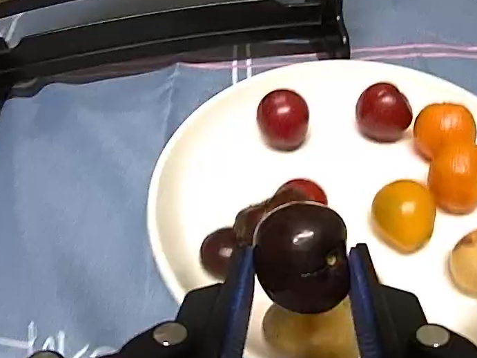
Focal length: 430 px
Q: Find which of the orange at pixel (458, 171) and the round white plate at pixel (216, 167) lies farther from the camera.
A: The farther one is the round white plate.
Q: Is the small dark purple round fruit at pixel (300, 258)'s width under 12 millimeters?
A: No.
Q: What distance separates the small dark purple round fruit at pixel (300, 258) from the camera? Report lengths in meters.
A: The small dark purple round fruit at pixel (300, 258) sits about 0.109 meters away.
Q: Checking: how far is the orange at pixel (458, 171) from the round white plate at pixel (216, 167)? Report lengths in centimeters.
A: About 15.6 centimeters, straight-line.
